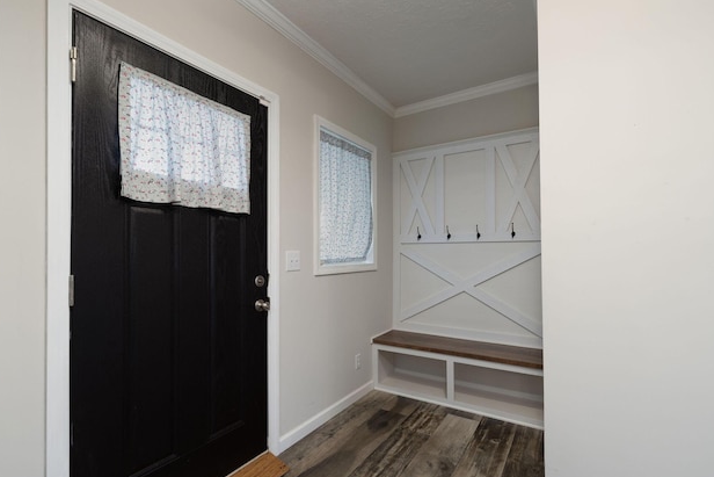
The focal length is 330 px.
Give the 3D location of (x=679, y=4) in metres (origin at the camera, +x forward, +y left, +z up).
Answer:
(1.09, -1.06, 0.77)

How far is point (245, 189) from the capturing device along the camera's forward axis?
5.87 ft

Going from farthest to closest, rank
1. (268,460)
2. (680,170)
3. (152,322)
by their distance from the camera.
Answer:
(268,460) > (152,322) > (680,170)

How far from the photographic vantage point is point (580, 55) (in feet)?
3.99

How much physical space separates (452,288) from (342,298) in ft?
3.55

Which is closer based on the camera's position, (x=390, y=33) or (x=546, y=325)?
(x=546, y=325)

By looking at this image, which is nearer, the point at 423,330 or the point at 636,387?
the point at 636,387

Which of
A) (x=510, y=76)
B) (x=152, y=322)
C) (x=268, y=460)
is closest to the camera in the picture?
(x=152, y=322)

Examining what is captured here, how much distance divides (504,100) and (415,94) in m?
0.77

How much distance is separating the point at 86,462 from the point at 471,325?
263 cm

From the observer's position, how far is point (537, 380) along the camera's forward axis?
260 centimetres

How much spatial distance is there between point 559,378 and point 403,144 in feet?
8.48

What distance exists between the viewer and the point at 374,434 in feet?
7.21

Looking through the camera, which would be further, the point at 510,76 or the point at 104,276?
the point at 510,76

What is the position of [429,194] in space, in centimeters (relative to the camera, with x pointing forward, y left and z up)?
(316, -69, 42)

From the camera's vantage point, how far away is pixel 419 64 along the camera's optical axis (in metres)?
2.54

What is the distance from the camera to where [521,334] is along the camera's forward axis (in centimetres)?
270

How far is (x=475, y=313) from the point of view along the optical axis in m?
2.90

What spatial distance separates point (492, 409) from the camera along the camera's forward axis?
99.0 inches

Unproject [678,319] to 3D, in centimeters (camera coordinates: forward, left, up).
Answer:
(108, -105, -26)

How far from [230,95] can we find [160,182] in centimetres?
63

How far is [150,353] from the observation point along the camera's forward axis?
1405 mm

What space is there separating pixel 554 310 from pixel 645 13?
3.50 feet
